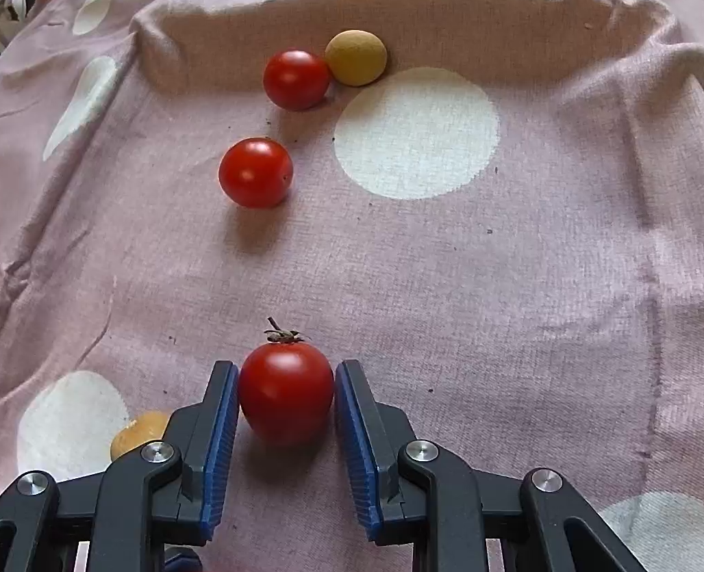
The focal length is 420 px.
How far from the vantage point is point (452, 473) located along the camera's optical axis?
0.248ft

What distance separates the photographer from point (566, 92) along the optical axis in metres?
0.143

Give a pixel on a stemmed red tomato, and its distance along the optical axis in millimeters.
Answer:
(286, 401), 108 millimeters

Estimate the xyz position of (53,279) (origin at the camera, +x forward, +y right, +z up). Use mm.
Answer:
(155, -132, 1)

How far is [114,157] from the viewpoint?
17.9 centimetres

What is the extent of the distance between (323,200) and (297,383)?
0.241 ft

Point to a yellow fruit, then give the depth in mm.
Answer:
(357, 59), 159 mm

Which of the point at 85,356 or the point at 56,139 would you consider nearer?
the point at 85,356

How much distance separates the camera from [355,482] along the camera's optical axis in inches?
3.38

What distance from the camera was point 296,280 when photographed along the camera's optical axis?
144mm

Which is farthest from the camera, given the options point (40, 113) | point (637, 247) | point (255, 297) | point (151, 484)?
point (40, 113)

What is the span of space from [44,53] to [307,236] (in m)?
0.344

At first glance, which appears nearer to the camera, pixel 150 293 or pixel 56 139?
pixel 150 293

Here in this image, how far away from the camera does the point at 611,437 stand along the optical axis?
94 millimetres

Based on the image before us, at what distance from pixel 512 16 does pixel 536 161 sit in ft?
0.219

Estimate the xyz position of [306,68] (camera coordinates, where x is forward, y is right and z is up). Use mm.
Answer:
(157, -16, 89)

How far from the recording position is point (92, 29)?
255mm

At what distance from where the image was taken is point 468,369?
0.121m

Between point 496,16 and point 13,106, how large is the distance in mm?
358
